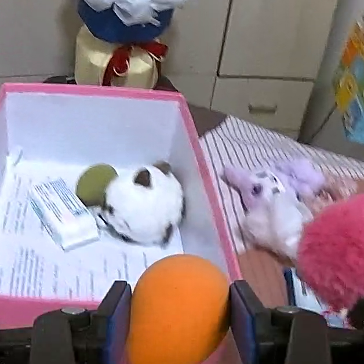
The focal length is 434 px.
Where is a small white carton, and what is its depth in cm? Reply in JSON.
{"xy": [64, 212], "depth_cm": 42.1}
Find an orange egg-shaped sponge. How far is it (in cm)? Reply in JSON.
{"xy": [176, 319], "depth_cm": 13.3}
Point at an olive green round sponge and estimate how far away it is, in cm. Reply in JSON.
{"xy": [94, 183], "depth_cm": 45.0}
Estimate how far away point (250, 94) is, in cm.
128.9
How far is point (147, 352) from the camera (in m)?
0.132
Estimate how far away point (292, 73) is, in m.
1.279
